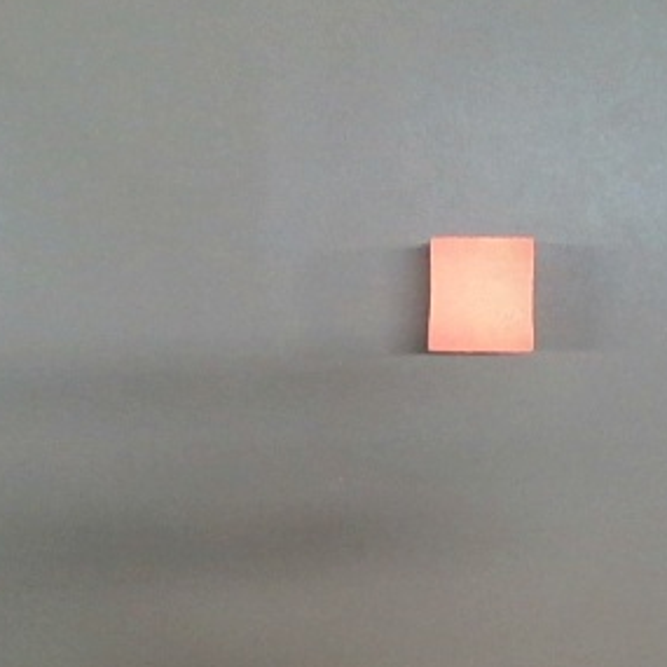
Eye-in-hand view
The span of the orange block at (483, 272) from edge to edge is 6 centimeters.
The distance from the camera to the orange block at (483, 272) is 52 centimeters.
